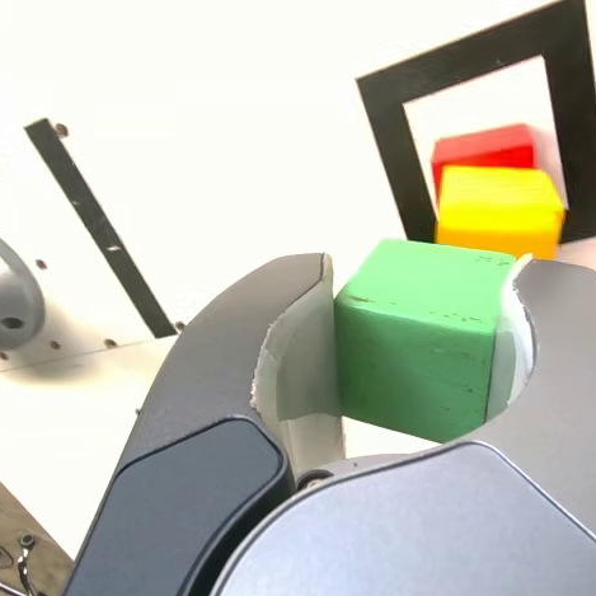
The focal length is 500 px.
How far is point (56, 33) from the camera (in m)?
0.250
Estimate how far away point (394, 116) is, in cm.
23.4
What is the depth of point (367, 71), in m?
0.227
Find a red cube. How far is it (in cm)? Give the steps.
Location: (503, 146)
Endpoints: (434, 170), (533, 146)
Apparent span = √((533 - 434)² + (170 - 146)²) = 102 px
Real span ≈ 3.8 cm
Distance from the camera = focal length · real span / apparent span = 500 · 3.8 / 102 = 18.6 cm
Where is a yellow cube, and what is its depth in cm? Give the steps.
Location: (508, 210)
Endpoints: (438, 204), (564, 216)
Apparent span = √((564 - 438)² + (216 - 204)²) = 127 px
Real span ≈ 4.0 cm
Distance from the camera = focal length · real span / apparent span = 500 · 4.0 / 127 = 15.7 cm
